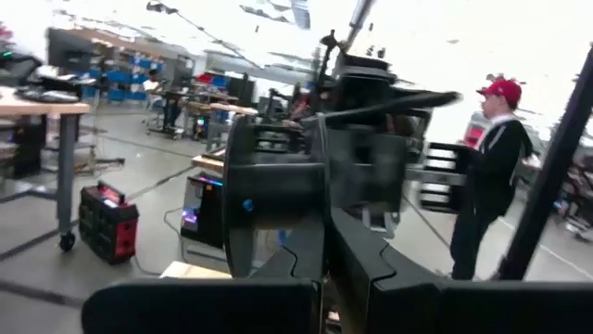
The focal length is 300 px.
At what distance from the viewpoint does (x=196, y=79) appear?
224.42 inches

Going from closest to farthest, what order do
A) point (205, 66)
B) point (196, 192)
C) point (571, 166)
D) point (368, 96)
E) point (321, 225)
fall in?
point (321, 225) < point (368, 96) < point (571, 166) < point (196, 192) < point (205, 66)

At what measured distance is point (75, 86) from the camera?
3.520 metres

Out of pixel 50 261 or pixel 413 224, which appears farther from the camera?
pixel 413 224

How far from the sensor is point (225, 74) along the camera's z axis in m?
5.627

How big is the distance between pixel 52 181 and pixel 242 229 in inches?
143.40

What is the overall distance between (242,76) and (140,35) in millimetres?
2069

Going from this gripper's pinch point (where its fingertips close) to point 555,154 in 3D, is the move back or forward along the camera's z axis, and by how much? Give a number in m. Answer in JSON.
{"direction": "forward", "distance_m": 0.446}

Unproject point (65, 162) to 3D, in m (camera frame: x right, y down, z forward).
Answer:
(-1.483, -0.042, 1.889)

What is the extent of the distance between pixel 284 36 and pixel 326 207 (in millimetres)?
5786

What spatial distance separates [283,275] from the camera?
0.060m

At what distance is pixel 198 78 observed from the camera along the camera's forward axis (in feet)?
18.671

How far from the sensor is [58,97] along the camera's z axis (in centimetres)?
179.5

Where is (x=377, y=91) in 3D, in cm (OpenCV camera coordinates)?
(6.6, -6.5, 25.1)

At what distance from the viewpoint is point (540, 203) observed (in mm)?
576

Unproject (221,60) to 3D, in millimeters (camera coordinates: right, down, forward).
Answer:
(-1423, -2022, 5569)

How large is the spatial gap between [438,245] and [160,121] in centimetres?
537.8

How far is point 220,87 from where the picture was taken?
5687 mm

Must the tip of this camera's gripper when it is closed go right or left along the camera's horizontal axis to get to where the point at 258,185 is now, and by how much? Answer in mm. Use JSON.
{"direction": "left", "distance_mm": 25}

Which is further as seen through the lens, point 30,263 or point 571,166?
point 30,263

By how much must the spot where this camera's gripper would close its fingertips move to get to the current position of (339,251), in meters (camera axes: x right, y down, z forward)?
(0.001, 0.004, -0.026)

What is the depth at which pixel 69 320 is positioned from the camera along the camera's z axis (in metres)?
1.519

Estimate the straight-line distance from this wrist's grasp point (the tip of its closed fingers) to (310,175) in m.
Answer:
0.018

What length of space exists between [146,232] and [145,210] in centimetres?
45.1

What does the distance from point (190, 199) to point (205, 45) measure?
13.119ft

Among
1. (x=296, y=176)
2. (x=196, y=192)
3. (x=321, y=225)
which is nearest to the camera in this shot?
(x=321, y=225)

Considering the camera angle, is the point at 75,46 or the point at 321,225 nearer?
the point at 321,225
